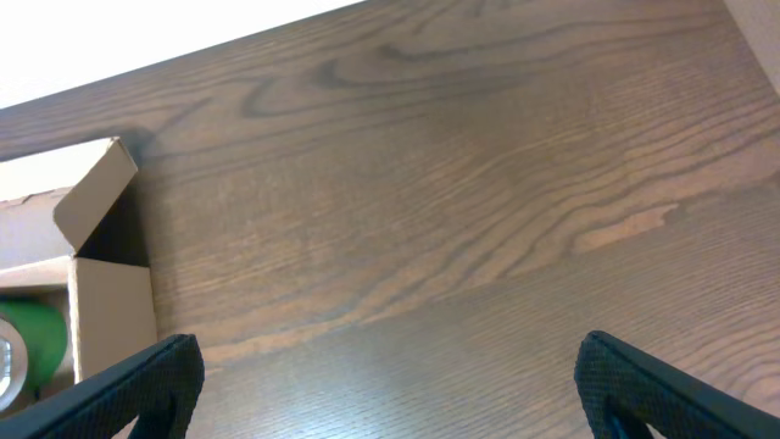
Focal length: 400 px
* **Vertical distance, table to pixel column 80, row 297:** 0.10 meters
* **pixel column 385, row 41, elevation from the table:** 0.00 meters
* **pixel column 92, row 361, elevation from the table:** 0.08 meters
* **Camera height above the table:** 0.40 meters
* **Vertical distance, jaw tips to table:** 0.30 meters
